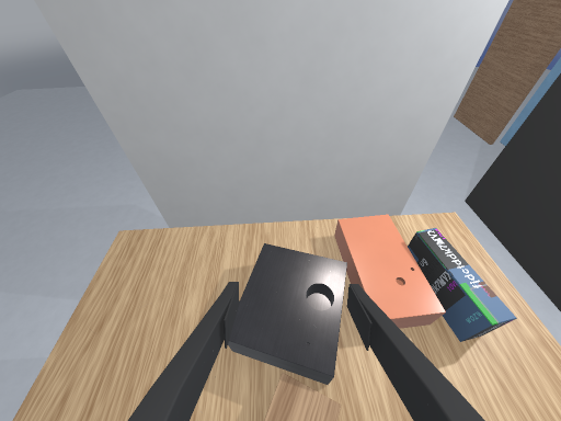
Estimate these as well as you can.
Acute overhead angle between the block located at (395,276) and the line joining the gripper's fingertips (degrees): 83
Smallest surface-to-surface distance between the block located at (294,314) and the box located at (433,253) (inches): 4.8
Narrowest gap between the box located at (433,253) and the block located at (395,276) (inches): 0.5
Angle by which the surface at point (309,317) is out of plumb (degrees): 90
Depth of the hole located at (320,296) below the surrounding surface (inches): 1.3
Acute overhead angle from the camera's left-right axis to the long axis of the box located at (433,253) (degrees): 78
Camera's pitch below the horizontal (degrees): 46
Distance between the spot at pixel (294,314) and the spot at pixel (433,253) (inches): 8.7
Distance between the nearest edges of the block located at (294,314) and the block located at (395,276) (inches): 0.5
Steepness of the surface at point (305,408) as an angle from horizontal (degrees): 0
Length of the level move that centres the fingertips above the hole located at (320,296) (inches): 3.0
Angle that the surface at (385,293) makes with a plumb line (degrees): 90
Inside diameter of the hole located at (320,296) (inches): 1.5
